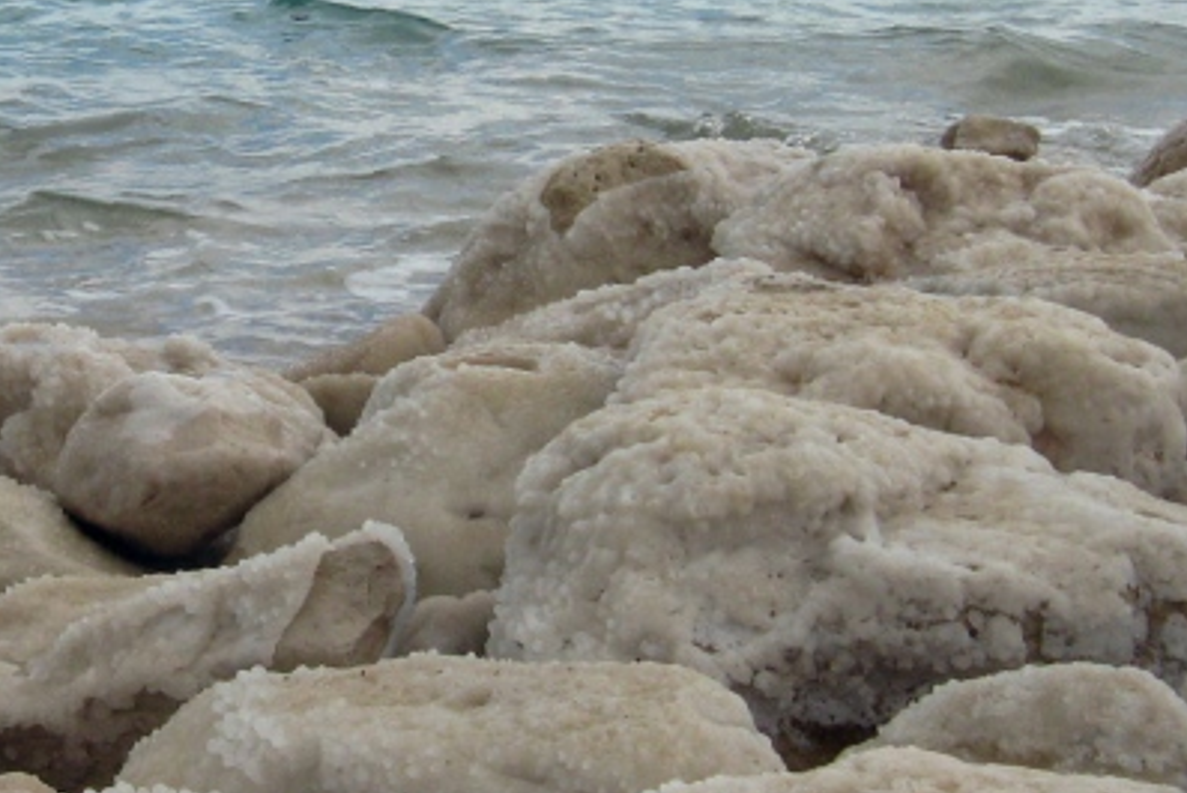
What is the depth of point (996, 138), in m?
6.863
